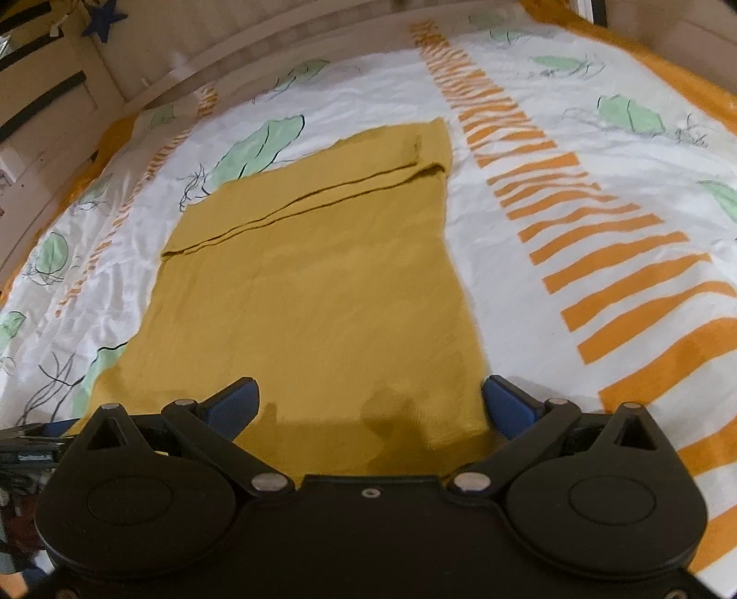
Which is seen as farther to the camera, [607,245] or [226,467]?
[607,245]

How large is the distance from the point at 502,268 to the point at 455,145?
0.232 meters

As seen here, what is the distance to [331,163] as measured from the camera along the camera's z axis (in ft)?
1.334

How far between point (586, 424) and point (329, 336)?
0.182 m

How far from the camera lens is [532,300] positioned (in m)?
0.163

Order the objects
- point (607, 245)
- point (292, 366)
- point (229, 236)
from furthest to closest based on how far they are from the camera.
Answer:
point (229, 236), point (292, 366), point (607, 245)

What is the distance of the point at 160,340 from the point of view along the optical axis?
307 millimetres

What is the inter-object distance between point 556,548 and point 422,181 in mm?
332

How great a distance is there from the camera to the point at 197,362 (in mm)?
265

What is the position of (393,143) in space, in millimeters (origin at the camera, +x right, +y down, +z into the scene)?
(25, -195, 391)

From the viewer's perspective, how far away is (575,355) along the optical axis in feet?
0.398

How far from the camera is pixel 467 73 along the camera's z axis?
51.0 cm

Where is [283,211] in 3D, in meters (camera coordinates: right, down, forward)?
(-0.102, -0.103, 0.374)

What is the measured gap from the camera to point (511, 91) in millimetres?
419

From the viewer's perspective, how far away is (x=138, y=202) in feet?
2.117

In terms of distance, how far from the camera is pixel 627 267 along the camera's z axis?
130 mm

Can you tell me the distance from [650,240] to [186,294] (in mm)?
411

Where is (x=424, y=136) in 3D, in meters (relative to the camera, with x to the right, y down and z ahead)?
(0.063, -0.202, 0.383)

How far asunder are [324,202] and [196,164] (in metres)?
0.499

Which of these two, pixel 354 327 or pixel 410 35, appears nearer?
pixel 354 327

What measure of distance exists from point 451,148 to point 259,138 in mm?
450

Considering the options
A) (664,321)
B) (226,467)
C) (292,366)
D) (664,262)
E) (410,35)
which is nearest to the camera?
(226,467)
